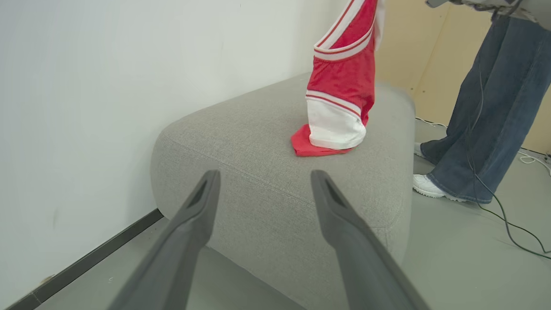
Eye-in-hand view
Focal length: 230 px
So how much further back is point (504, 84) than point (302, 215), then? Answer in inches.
around 13 inches
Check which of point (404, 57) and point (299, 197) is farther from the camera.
point (404, 57)
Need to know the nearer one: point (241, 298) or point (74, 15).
point (74, 15)
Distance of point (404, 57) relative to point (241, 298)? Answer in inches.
around 76 inches
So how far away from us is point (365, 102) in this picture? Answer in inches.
around 16 inches
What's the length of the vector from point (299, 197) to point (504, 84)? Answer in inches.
around 32 inches
